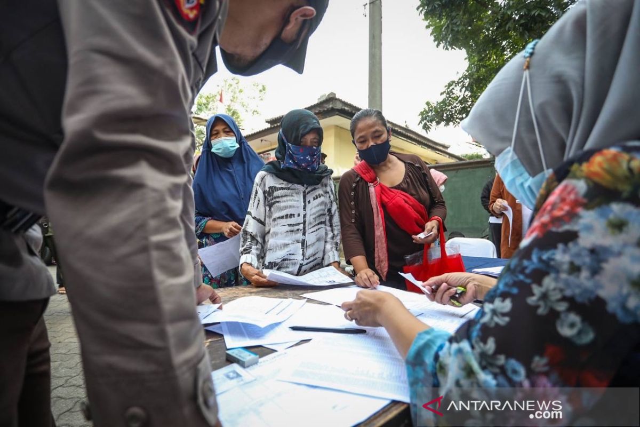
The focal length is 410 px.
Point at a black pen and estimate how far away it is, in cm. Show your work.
Position in the image: (329, 330)
Edges: (288, 327), (366, 331)
Size in the image = √((366 − 288)² + (331 − 327)²) = 78 px
Real size ≈ 12.3 cm
Depth = focal length × real size ÷ size in the image = 410 × 12.3 ÷ 78 = 64.7 cm
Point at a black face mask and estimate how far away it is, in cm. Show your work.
Position in the image: (269, 53)
Edges: (231, 72), (307, 32)
Size in the image = √((307 − 231)² + (72 − 32)²) = 86 px
Real size ≈ 14.0 cm
Depth = focal length × real size ÷ size in the image = 410 × 14.0 ÷ 86 = 66.7 cm
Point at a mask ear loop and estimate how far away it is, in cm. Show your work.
Position in the image: (535, 124)
Edges: (525, 70), (547, 176)
Size in the image = √((547 − 525)² + (176 − 70)²) = 108 px
Real size ≈ 13.6 cm
Depth = focal length × real size ÷ size in the image = 410 × 13.6 ÷ 108 = 51.6 cm
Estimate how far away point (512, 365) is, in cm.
38.9
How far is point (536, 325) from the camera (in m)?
0.38
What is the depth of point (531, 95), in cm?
52.2
